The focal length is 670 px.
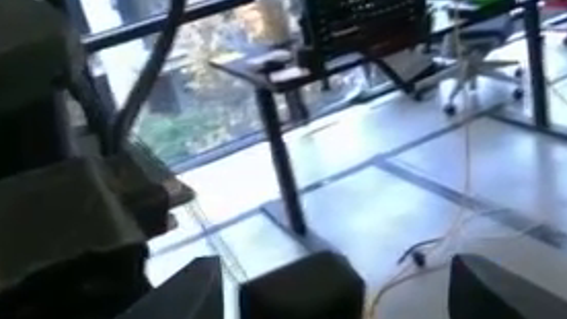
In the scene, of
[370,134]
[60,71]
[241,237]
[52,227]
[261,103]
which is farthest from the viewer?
[370,134]

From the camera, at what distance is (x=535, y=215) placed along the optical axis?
2.555 metres

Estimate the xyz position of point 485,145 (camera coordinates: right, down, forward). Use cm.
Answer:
(97.8, -6.9, 321.3)

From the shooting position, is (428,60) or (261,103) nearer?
(261,103)

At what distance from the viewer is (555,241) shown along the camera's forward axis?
2360 mm

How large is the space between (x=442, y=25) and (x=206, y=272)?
2577mm

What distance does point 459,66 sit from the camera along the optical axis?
367.2cm

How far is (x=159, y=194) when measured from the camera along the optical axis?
0.215 m

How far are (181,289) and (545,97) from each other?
3.361m

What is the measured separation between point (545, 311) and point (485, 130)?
3429 millimetres

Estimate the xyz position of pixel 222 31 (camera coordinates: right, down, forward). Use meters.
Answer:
(-0.340, -0.714, 3.740)

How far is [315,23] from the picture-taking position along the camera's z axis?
223.3cm

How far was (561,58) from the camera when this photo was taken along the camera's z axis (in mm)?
4017

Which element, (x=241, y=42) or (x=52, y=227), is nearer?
(x=52, y=227)

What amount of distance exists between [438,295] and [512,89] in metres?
1.757

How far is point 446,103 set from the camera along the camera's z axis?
3.833m

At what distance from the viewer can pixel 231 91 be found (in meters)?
3.836

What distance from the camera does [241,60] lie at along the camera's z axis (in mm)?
2665

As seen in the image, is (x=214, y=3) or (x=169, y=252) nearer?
(x=169, y=252)

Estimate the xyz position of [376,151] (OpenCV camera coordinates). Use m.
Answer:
(0.487, -0.042, 3.477)

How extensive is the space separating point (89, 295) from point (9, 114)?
67 mm

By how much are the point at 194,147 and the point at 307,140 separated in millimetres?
651

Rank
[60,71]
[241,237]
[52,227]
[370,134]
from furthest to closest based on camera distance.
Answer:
[370,134]
[241,237]
[60,71]
[52,227]
